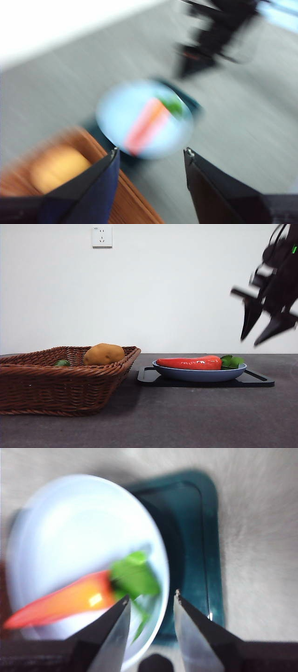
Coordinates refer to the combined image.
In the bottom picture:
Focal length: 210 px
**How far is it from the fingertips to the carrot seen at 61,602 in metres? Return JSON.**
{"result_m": 0.125}

